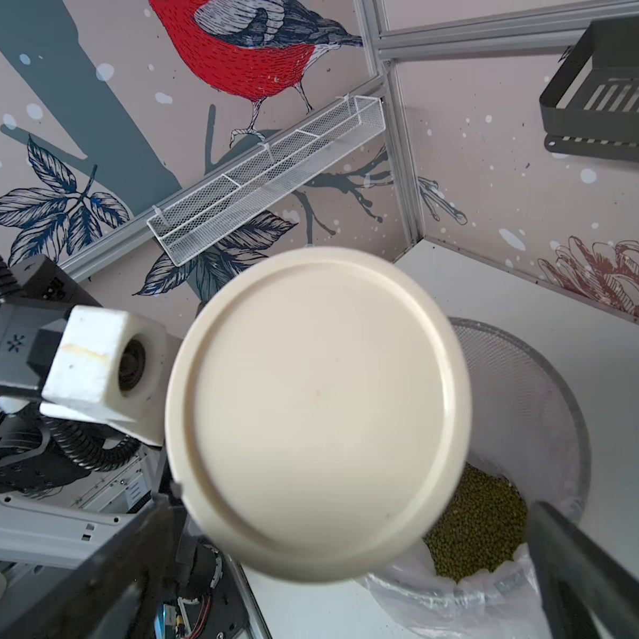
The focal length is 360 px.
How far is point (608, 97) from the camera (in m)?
0.42
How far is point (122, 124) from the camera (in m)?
0.54
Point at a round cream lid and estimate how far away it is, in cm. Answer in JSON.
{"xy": [320, 393], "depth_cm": 9.7}
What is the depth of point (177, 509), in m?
0.14
